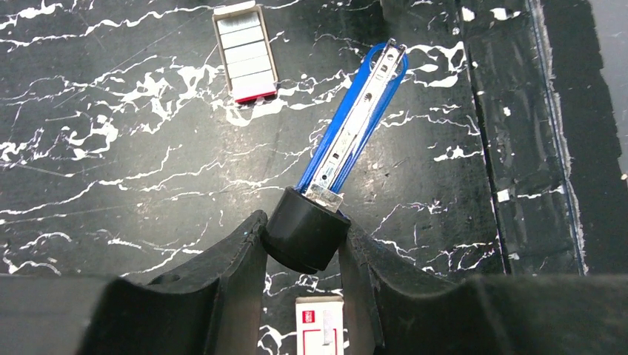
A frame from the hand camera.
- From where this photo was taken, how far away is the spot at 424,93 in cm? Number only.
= 27.9
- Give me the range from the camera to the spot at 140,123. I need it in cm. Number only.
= 26.7
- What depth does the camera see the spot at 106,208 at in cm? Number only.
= 26.3
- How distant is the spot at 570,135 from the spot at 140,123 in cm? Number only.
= 37.6
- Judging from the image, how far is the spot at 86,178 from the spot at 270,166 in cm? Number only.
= 15.3
